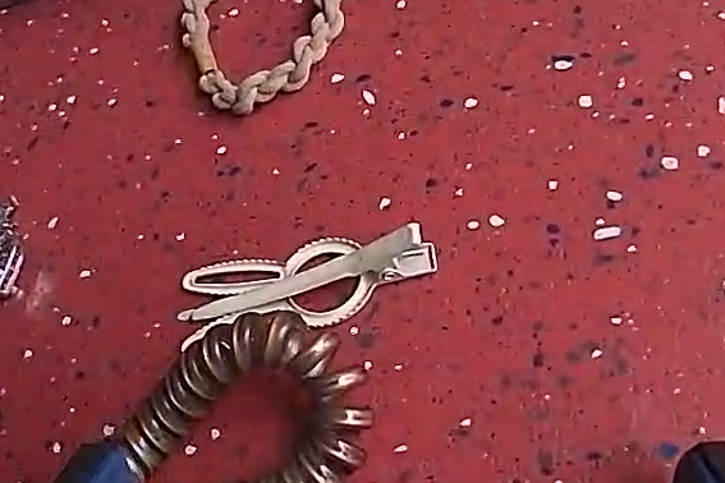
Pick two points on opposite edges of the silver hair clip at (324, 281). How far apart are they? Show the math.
True size ≈ 4.9 cm
Edge pixels: (206, 303), (435, 262)
Apparent size = √((435 − 206)² + (303 − 262)²) = 233 px
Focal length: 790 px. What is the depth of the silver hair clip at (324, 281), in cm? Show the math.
Distance = focal length × true size ÷ apparent size = 790 × 4.9 ÷ 233 = 16.6 cm
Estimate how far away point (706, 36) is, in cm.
16.4
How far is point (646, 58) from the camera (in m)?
0.165
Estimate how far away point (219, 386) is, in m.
0.139
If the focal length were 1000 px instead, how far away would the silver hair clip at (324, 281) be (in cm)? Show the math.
Distance = focal length × true size ÷ apparent size = 1000 × 4.9 ÷ 233 = 21.0 cm
